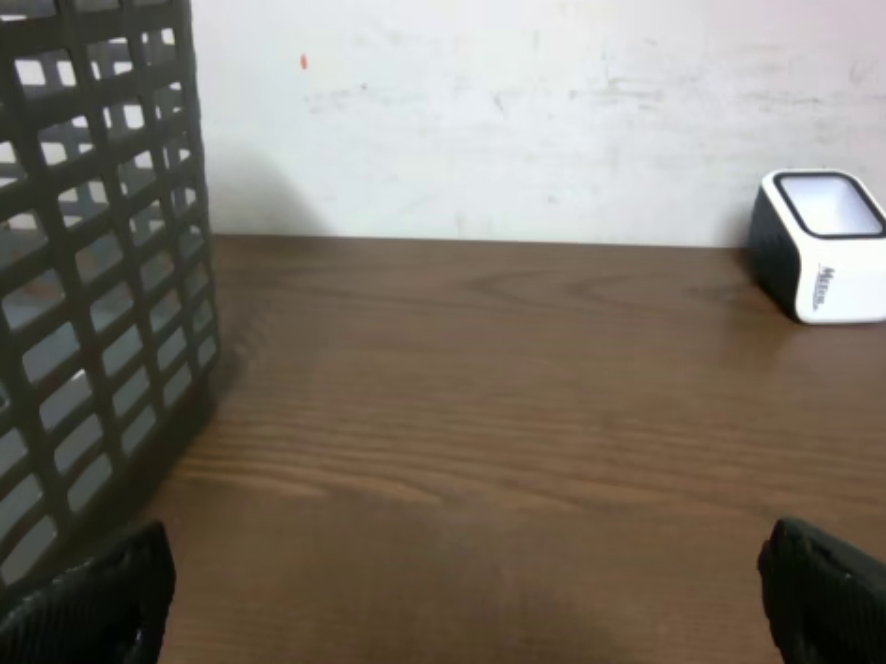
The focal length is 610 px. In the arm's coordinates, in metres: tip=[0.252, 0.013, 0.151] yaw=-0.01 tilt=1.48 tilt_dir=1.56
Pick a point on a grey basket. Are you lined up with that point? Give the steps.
Grey basket: at (79, 316)
Going straight down, the gripper lands: below the image
Error right in the image ~ -0.152 m
Error up in the image ~ 0.148 m
Image right, in the arm's axes = (cos(yaw), sin(yaw)) = (cos(-0.01), sin(-0.01)) = (1.000, -0.010)
Image up, in the arm's axes = (-sin(yaw), cos(yaw)) = (0.010, 1.000)
Move = error right * image right + error up * image up = -0.152 * (1.000, -0.010) + 0.148 * (0.010, 1.000) = (-0.151, 0.150) m
Goal = tip + move = (0.252, 0.013) + (-0.151, 0.150) = (0.101, 0.163) m
Length of the move = sqrt((-0.151)**2 + 0.150**2) = 0.213 m
Lined up (within 0.02 m)? 0.213 >= 0.02, so no
